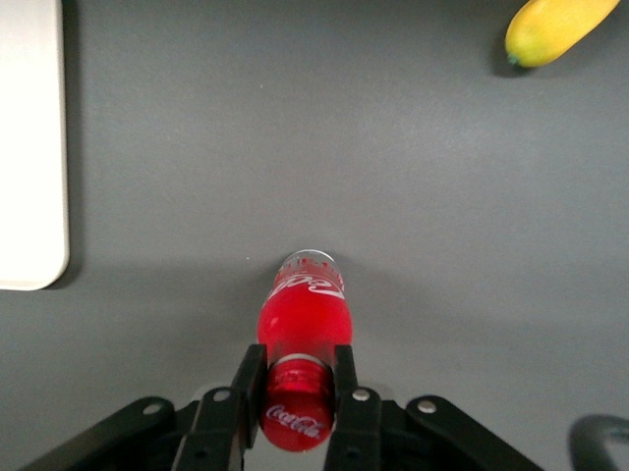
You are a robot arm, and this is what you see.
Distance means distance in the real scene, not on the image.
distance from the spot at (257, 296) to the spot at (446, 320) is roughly 168 millimetres
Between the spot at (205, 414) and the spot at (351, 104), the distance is 267 millimetres.
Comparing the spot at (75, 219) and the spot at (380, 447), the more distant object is the spot at (75, 219).
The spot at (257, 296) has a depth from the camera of 329 millimetres.
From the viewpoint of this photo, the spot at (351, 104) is 309 millimetres away.
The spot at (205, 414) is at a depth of 100 millimetres.
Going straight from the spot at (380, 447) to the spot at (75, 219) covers 330 millimetres.
